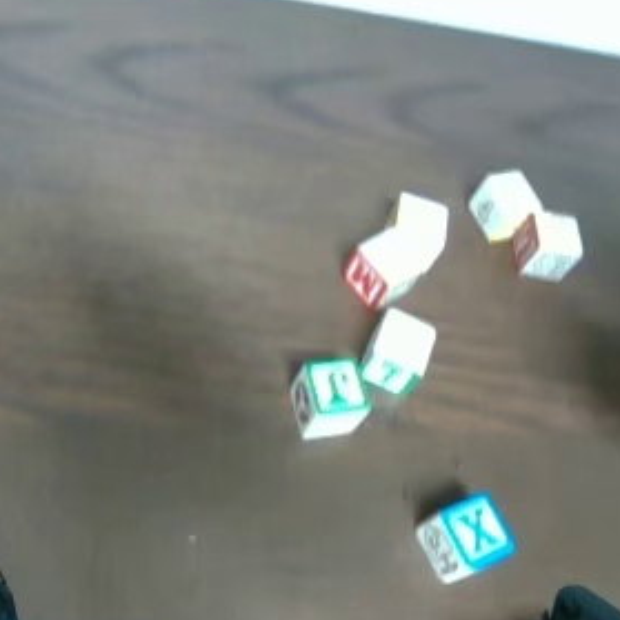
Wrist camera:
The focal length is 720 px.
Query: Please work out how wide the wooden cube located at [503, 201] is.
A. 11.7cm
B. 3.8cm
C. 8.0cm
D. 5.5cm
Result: B
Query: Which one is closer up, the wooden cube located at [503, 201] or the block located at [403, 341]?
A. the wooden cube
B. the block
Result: B
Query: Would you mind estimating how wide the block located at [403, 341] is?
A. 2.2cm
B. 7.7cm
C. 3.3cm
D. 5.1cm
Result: C
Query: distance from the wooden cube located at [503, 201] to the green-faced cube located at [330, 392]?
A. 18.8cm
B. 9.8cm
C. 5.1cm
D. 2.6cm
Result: A
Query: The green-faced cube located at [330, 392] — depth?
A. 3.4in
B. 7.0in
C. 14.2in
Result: C
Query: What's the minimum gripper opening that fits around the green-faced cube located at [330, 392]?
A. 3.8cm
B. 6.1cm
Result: A
